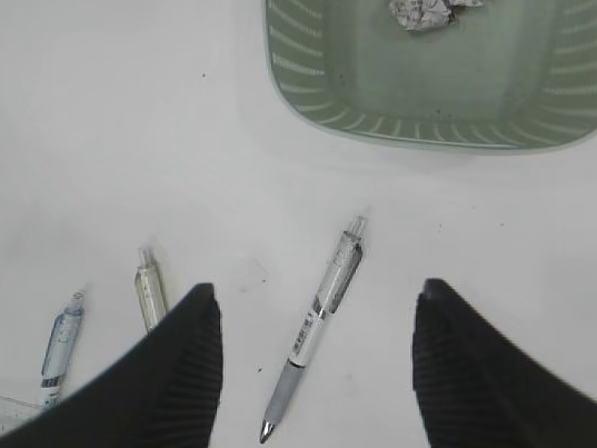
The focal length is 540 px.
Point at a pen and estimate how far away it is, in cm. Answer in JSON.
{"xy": [347, 256], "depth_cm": 31.5}
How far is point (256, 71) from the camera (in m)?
0.323
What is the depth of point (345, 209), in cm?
32.2
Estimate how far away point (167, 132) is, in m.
0.335
